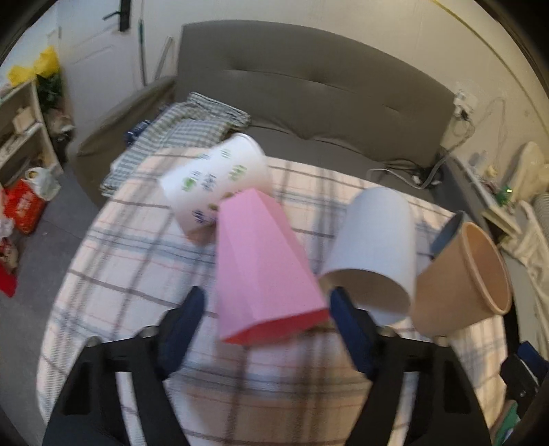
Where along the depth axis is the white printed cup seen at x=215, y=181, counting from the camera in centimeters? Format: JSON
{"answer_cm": 14.6}

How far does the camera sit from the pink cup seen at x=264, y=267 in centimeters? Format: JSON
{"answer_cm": 10.6}

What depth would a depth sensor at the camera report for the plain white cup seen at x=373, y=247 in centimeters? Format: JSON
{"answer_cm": 11.6}

